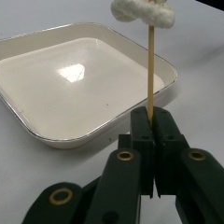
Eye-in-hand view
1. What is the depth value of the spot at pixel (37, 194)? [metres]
0.124 metres
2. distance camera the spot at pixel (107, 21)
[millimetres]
318 millimetres
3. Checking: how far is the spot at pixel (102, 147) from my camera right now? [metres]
0.151 metres
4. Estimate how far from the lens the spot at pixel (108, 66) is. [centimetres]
22.4 centimetres
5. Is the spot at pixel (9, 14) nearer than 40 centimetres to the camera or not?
yep
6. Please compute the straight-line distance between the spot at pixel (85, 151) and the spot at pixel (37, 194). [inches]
1.6 inches
